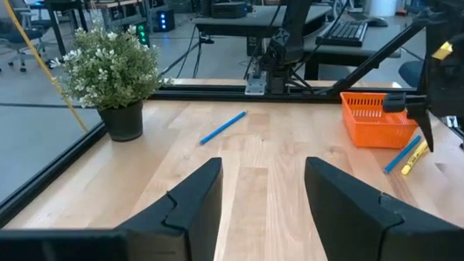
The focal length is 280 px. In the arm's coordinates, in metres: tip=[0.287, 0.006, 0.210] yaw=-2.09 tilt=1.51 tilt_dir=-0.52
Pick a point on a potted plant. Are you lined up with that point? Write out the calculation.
Potted plant: pixel (112, 79)
Spot straight below the gripper: below the picture
Gap right in the picture ≈ -0.226 m
Gap up in the picture ≈ 0.366 m
Picture right, in the arm's axes = (cos(yaw), sin(yaw)) = (cos(-2.09), sin(-2.09)) = (-0.496, -0.868)
Picture up, in the arm's axes = (-sin(yaw), cos(yaw)) = (0.868, -0.496)
Move = gap right × picture right + gap up × picture up = -0.226 × (-0.496, -0.868) + 0.366 × (0.868, -0.496) = (0.430, 0.015) m
Target = tip + move = (0.287, 0.006) + (0.430, 0.015) = (0.717, 0.021) m
Distance to move = √(0.430² + 0.015²) = 0.430 m
Lined up (within 0.02 m)? 0.430 ≥ 0.02, so no
